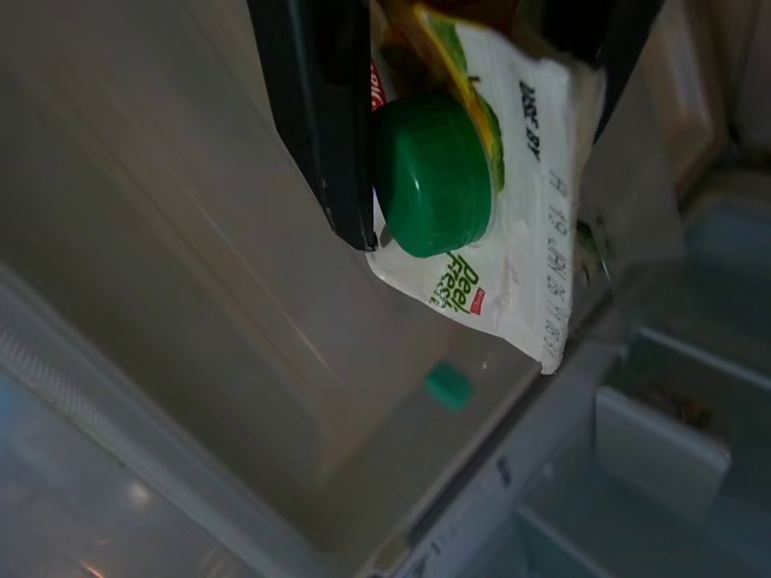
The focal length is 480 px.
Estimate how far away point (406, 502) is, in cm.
34.4
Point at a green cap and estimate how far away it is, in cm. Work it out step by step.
Pixel: (429, 161)
Edges: (409, 98), (451, 250)
Span in the image = sqrt((451 - 409)**2 + (250 - 98)**2) = 158 px
Physical span ~ 2.6 cm
Depth = focal length * physical span / span in the image = 480 * 2.6 / 158 = 7.9 cm
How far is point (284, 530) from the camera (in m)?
0.318
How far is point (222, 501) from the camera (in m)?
0.293
